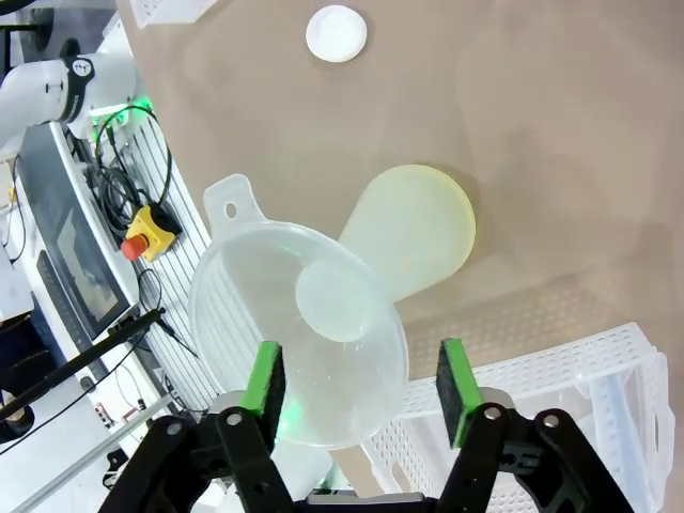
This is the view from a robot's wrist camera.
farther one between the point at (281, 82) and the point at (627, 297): point at (281, 82)
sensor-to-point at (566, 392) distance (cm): 32.2
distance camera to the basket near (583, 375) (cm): 24.5
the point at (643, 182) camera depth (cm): 23.8
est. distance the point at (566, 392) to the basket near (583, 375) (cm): 9.6
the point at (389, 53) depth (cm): 29.1
